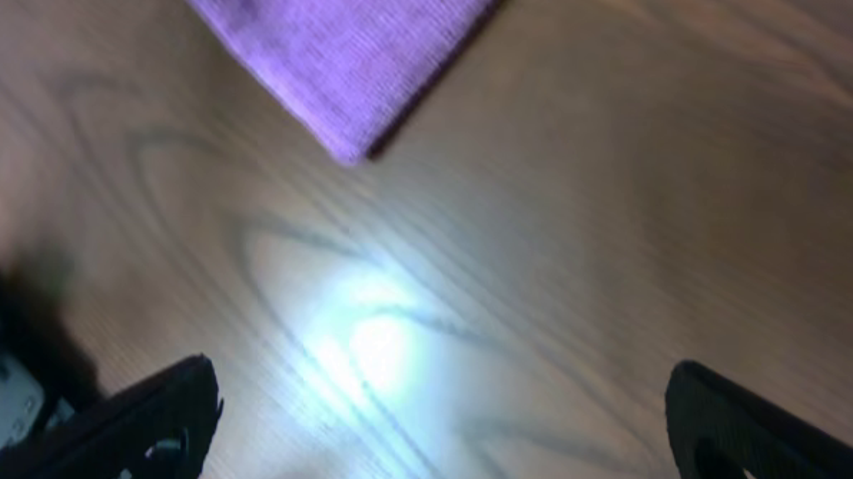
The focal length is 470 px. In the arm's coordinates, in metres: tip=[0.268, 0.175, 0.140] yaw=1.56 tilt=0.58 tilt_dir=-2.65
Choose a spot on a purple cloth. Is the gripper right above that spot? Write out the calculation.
Purple cloth: pixel (344, 35)
Where the gripper would land: (526, 311)
Error right in the image ~ -0.091 m
Error up in the image ~ 0.146 m
Image right, in the arm's axes = (cos(yaw), sin(yaw)) = (cos(1.56), sin(1.56)) = (0.011, 1.000)
Image up, in the arm's axes = (-sin(yaw), cos(yaw)) = (-1.000, 0.011)
Move = error right * image right + error up * image up = -0.091 * (0.011, 1.000) + 0.146 * (-1.000, 0.011) = (-0.147, -0.089) m
New position = tip + move = (0.268, 0.175) + (-0.147, -0.089) = (0.121, 0.086) m
Distance to move = sqrt((-0.147)**2 + (-0.089)**2) = 0.172 m
Lined up (within 0.02 m)? 0.172 >= 0.02, so no
